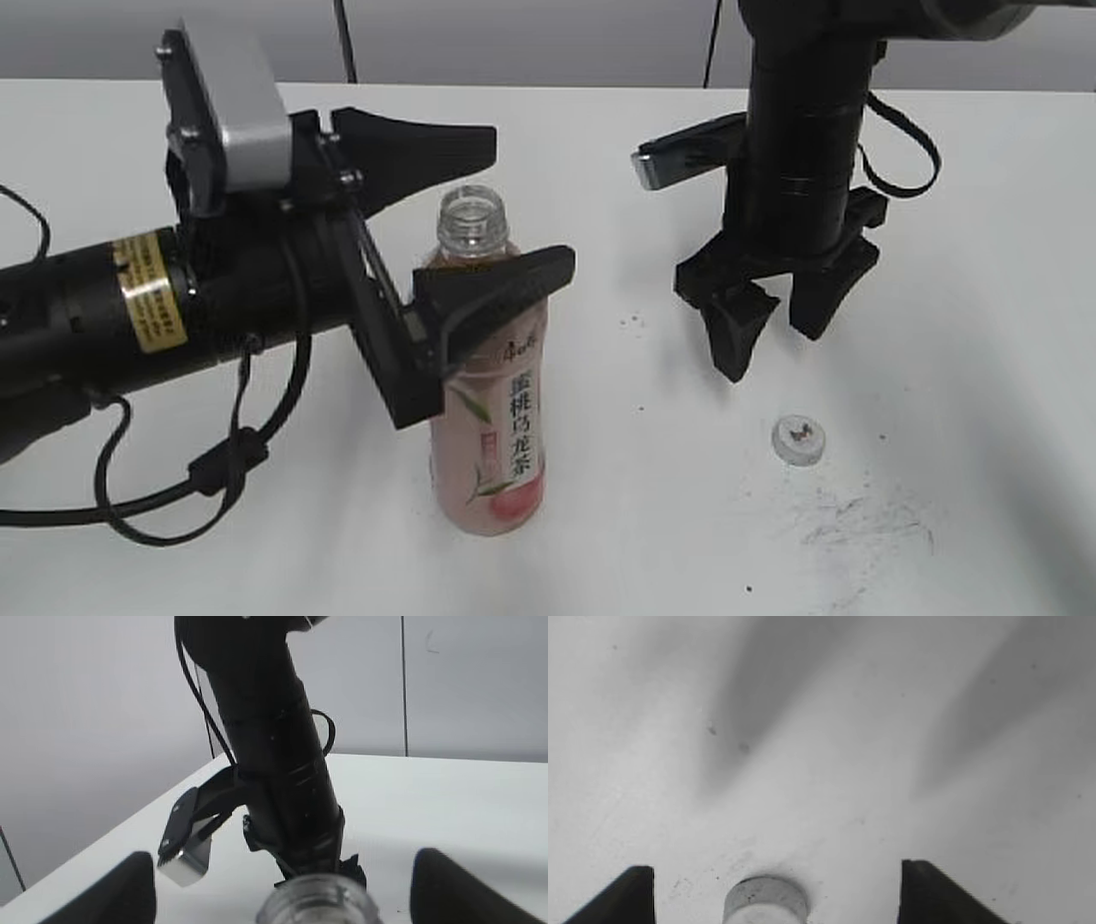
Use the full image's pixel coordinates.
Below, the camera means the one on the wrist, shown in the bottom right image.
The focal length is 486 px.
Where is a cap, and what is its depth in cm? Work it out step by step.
Location: (767, 919)
Edge pixels: (723, 912), (806, 923)
Apparent size = sqrt((806 - 723)^2 + (923 - 912)^2) = 84 px
Physical size: about 2.9 cm
Depth = focal length * physical size / apparent size = 486 * 2.9 / 84 = 16.8 cm
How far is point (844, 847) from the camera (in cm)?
16.1
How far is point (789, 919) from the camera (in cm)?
16.3
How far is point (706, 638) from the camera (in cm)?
12.7
